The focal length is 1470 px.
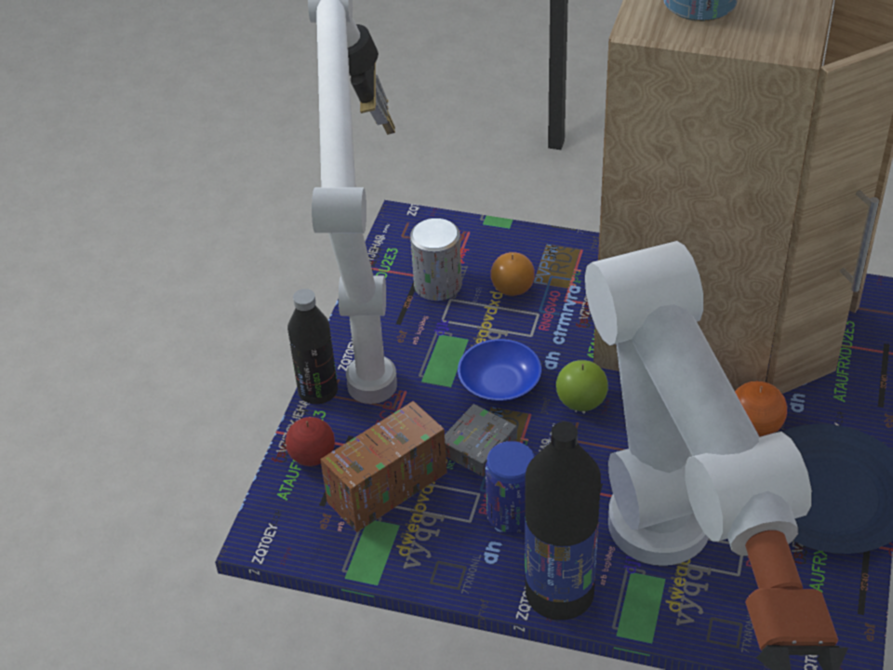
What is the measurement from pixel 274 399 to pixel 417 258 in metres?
1.12

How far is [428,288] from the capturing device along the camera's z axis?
2233 mm

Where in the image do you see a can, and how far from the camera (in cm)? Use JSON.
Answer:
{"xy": [436, 259], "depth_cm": 218.8}

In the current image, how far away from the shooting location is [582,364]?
80.47 inches

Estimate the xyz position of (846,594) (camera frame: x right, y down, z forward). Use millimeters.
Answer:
(505, 327, 1853)

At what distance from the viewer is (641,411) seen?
5.895 ft

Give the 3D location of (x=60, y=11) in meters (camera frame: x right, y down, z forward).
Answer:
(-1.150, -0.964, 4.375)

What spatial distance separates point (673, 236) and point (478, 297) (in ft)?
1.37

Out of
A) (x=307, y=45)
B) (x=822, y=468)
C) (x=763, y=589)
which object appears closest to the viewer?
(x=763, y=589)

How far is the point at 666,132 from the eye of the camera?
181.4 cm

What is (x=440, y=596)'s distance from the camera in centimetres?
187.5

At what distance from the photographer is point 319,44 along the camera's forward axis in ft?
6.75

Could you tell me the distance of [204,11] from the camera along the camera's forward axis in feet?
14.26

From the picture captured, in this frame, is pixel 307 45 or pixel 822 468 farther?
pixel 307 45

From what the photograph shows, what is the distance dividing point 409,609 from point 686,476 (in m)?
0.41

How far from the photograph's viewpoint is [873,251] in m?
3.50

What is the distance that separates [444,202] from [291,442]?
5.813ft

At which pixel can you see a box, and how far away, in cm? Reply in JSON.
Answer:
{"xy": [477, 437], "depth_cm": 202.0}

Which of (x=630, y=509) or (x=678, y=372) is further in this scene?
(x=630, y=509)
